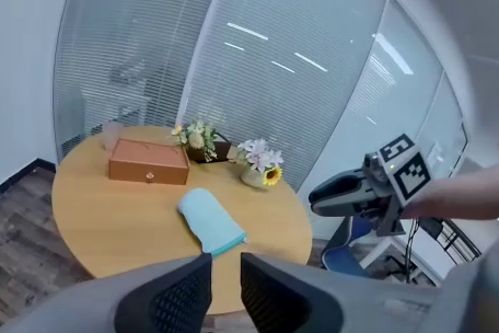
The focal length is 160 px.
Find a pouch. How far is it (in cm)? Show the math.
Location: (208, 218)
Edges: (192, 189), (229, 249)
Span in the image = sqrt((229 - 192)^2 + (249 - 189)^2) = 70 px
True span: about 18.9 cm
Distance from the camera = focal length * true span / span in the image = 160 * 18.9 / 70 = 43.2 cm
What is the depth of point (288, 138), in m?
1.196
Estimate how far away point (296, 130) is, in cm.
116.8
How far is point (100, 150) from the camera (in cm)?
53.7
